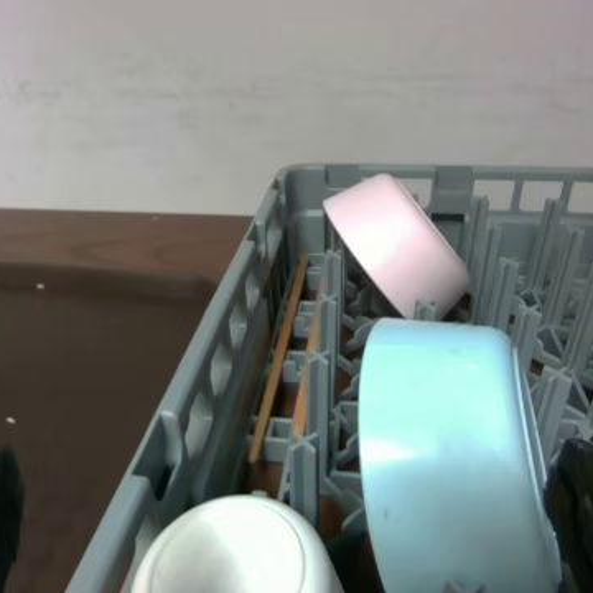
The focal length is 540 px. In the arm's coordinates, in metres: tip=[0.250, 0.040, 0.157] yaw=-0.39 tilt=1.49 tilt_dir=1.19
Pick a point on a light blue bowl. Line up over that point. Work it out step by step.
Light blue bowl: at (448, 435)
Going straight down, the gripper lands: below the image
Offset right in the image ~ 0.051 m
Offset up in the image ~ 0.059 m
Image right, in the arm's axes = (cos(yaw), sin(yaw)) = (cos(-0.39), sin(-0.39)) = (0.925, -0.380)
Image up, in the arm's axes = (-sin(yaw), cos(yaw)) = (0.380, 0.925)
Move = offset right * image right + offset up * image up = 0.051 * (0.925, -0.380) + 0.059 * (0.380, 0.925) = (0.070, 0.035) m
Goal = tip + move = (0.250, 0.040) + (0.070, 0.035) = (0.320, 0.075) m
Length of the move = sqrt(0.070**2 + 0.035**2) = 0.078 m
Lined up before the move (within 0.02 m)? 0.078 >= 0.02, so no
